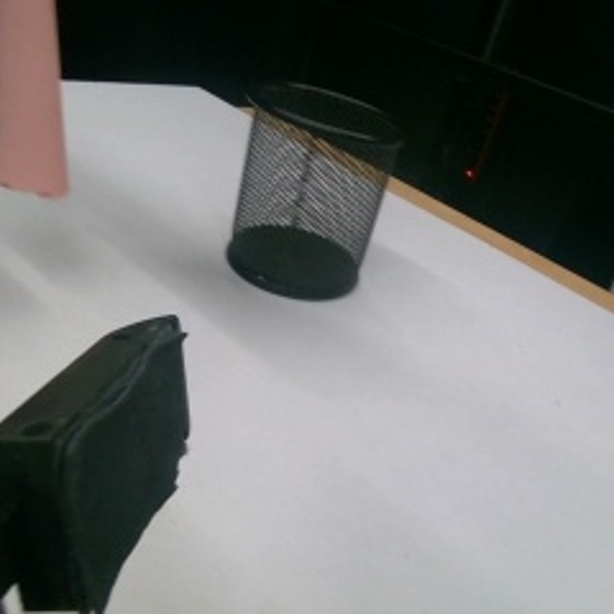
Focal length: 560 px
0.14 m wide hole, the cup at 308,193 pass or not yes
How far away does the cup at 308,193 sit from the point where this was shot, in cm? 28.6 cm
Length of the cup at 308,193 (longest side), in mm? 127 mm
